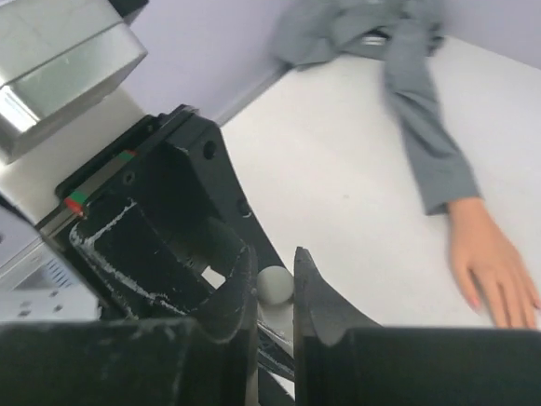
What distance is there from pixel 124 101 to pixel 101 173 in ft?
0.093

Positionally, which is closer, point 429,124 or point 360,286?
point 360,286

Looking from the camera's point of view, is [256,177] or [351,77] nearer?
[256,177]

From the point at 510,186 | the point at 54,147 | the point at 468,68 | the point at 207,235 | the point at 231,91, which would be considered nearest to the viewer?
the point at 54,147

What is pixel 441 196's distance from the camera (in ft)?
1.675

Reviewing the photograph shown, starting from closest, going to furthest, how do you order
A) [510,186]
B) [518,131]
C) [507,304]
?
[507,304]
[510,186]
[518,131]

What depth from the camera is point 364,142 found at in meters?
0.640

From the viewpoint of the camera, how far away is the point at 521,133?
58.5 cm

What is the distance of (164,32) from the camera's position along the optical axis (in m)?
0.626

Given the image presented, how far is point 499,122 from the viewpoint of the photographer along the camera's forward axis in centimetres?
60.3

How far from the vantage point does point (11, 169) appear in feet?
0.357

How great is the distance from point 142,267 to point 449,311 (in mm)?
458

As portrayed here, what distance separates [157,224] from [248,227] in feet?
0.139

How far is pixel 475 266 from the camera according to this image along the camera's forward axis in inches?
18.17

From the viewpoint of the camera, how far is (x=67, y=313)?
37.8 cm

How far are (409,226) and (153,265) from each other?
48.2cm

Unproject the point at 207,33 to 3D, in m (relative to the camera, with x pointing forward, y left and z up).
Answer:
(0.683, 0.117, 0.315)

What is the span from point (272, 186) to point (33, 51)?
0.552m

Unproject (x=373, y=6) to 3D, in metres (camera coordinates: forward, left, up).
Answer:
(0.696, -0.198, 0.375)

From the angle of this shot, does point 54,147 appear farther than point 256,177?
No

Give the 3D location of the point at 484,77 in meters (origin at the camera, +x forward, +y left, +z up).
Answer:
(0.660, -0.395, 0.231)

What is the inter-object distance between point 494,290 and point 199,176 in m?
0.449

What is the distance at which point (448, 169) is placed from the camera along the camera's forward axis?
1.693 ft
